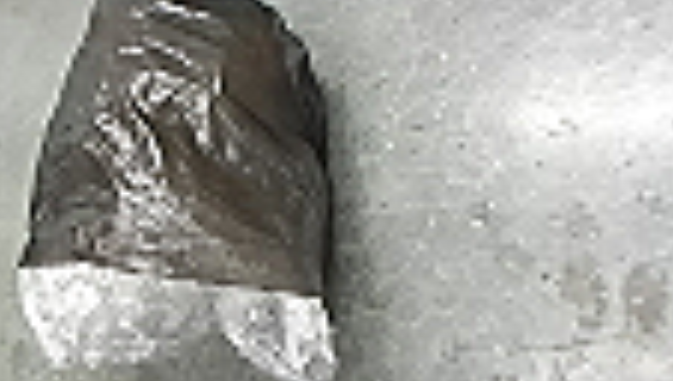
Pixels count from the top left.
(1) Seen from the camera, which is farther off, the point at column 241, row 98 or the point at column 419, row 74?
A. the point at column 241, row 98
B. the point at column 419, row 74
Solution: B
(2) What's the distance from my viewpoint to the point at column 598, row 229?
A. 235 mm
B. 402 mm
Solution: B
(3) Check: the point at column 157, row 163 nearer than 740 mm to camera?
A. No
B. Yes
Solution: B
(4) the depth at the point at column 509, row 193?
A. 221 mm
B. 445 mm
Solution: B
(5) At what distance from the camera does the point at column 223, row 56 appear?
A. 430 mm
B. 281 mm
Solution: A
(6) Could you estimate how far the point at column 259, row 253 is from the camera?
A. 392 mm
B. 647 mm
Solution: A
